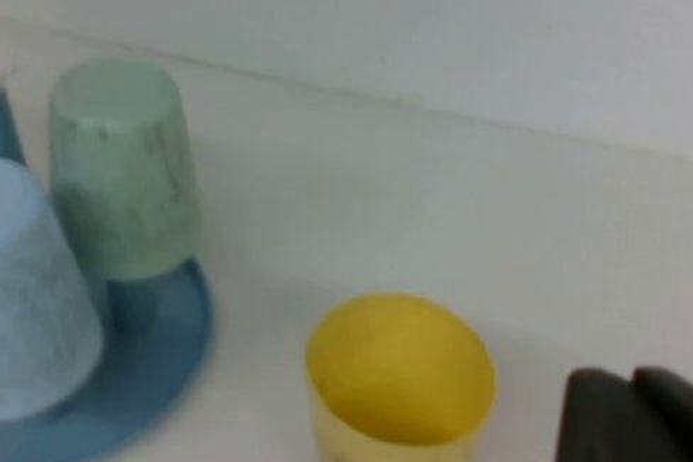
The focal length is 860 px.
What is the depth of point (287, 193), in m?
0.558
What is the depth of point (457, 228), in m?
0.538
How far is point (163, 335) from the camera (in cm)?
46.0
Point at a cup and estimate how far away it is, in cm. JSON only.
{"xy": [402, 374], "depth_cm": 39.5}
